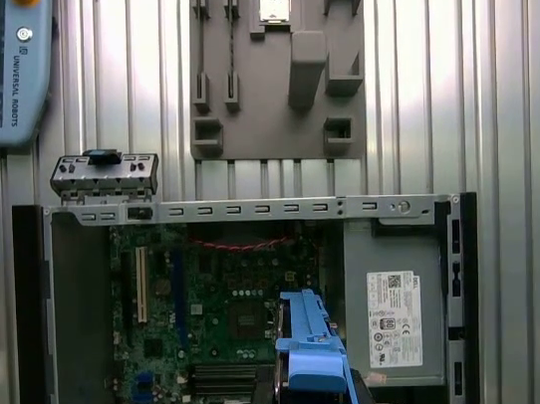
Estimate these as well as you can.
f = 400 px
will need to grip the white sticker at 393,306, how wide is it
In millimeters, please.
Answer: That'd be about 43mm.
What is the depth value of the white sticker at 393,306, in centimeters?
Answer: I'd say 31.7cm.
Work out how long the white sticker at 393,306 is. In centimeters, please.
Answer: That's around 7.8cm.
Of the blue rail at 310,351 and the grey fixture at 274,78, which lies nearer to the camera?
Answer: The blue rail.
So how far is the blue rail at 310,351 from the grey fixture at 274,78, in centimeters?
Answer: It comes to 40.1cm.
